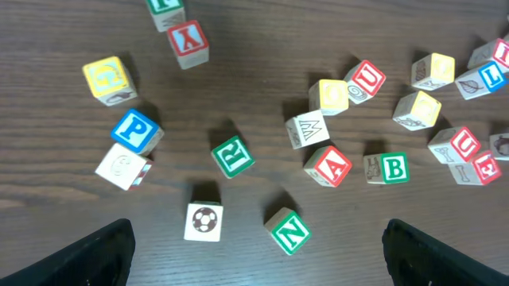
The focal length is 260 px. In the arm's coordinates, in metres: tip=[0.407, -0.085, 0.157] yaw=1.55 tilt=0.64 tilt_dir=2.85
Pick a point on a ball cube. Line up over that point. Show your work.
Ball cube: at (205, 221)
Spot straight below the gripper: (223, 202)
Offset right in the picture ≈ -0.017 m
Offset up in the picture ≈ -0.013 m
Picture right, in the arm's axes = (cos(yaw), sin(yaw)) = (cos(1.55), sin(1.55)) = (0.021, 1.000)
Picture up, in the arm's axes = (-sin(yaw), cos(yaw)) = (-1.000, 0.021)
Move = offset right · picture right + offset up · picture up = -0.017 · (0.021, 1.000) + (-0.013) · (-1.000, 0.021) = (0.013, -0.017) m
New position = tip + move = (0.407, -0.085) + (0.013, -0.017) = (0.420, -0.102) m
Length of the move = √(0.013² + (-0.017)²) = 0.021 m
Already lined up (within 0.02 m)? 0.021 ≥ 0.02, so no
